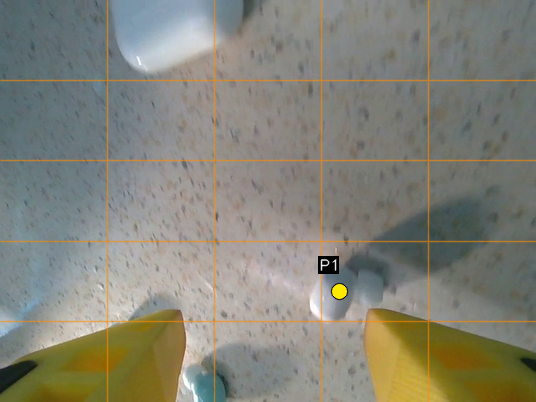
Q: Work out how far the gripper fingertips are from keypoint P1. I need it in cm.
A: 3.5
